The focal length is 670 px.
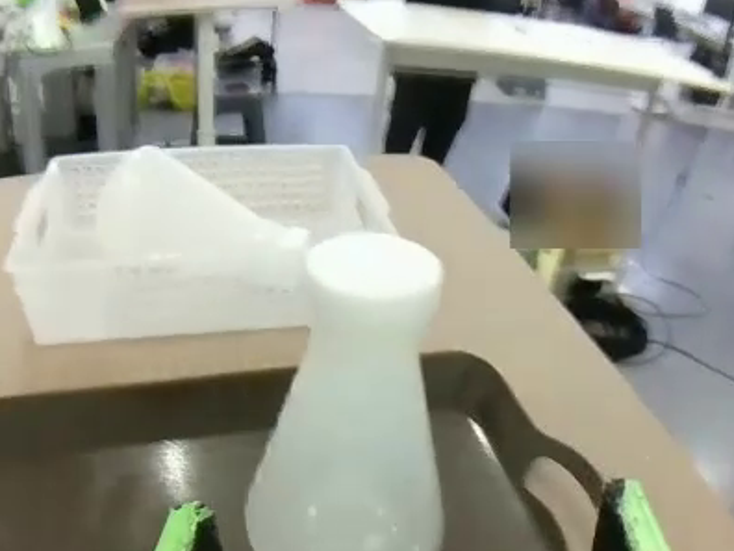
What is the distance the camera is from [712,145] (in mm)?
4475

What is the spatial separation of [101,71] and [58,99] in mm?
508

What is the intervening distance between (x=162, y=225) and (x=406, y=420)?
0.315m

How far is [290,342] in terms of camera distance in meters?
0.500

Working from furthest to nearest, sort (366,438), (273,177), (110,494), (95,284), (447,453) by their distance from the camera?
(273,177) > (95,284) > (447,453) > (110,494) > (366,438)

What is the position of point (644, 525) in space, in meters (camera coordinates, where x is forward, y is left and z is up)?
(0.107, -0.050, -0.044)

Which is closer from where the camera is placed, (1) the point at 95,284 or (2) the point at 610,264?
(1) the point at 95,284

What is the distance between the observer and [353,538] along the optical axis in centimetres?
29.3

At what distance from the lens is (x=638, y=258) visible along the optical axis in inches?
105.99

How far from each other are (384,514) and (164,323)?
0.843ft

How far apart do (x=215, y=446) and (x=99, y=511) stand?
85 millimetres

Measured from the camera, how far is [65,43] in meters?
2.010

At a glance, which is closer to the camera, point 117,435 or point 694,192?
point 117,435

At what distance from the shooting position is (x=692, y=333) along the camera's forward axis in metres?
2.234

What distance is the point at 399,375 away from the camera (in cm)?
26.1

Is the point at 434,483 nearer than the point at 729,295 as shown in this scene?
Yes

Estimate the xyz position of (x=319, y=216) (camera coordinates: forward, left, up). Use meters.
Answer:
(0.678, 0.048, 0.060)

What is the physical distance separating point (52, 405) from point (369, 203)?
302 mm

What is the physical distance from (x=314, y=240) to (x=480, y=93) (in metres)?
4.387

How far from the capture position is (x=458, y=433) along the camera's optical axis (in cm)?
42.9

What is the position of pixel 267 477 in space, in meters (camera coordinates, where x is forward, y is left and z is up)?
(0.301, 0.047, -0.093)

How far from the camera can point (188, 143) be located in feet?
11.015

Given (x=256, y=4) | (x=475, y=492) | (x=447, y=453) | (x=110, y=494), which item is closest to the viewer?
(x=110, y=494)
